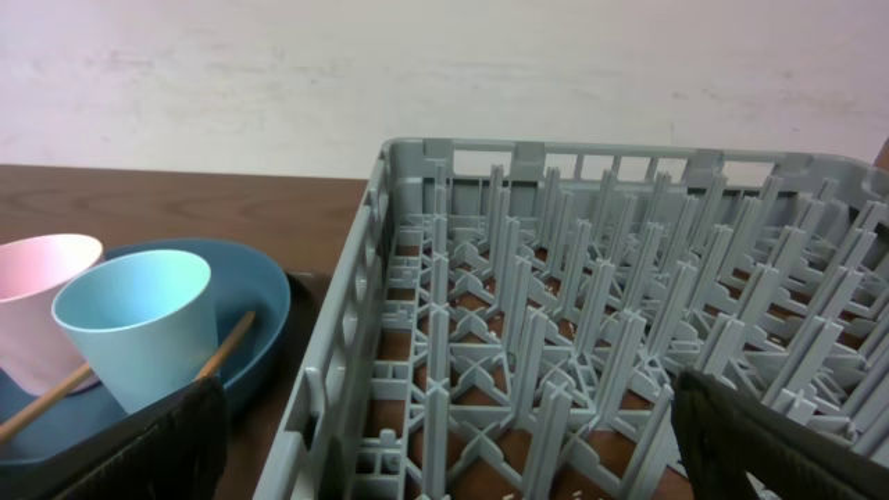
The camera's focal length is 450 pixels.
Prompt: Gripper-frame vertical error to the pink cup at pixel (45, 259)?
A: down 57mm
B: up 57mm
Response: A

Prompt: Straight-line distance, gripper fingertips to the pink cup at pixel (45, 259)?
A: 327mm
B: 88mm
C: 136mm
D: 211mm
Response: A

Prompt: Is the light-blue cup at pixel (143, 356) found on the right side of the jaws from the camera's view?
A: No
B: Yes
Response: A

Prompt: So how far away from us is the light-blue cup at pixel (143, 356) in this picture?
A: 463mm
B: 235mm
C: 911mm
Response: B

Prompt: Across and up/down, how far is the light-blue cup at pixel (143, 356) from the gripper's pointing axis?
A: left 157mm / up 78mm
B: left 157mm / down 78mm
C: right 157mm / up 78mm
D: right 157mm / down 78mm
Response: B

